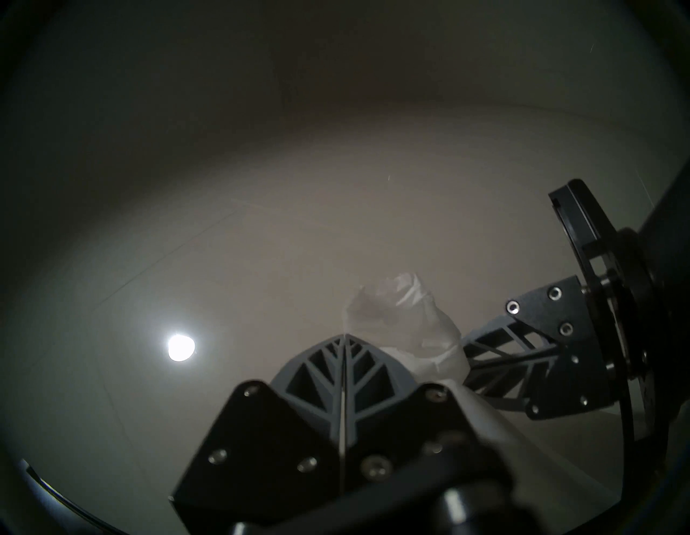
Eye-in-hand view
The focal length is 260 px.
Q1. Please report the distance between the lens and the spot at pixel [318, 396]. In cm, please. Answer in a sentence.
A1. Looking through the camera, the spot at pixel [318, 396] is about 9.0 centimeters away.

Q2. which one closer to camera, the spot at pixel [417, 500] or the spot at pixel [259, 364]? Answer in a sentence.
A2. Of the spot at pixel [417, 500] and the spot at pixel [259, 364], the lower depth value goes to the spot at pixel [417, 500].

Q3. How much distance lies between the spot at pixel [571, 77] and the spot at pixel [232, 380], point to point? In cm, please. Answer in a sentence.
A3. The direct distance between the spot at pixel [571, 77] and the spot at pixel [232, 380] works out to 111.2 centimeters.

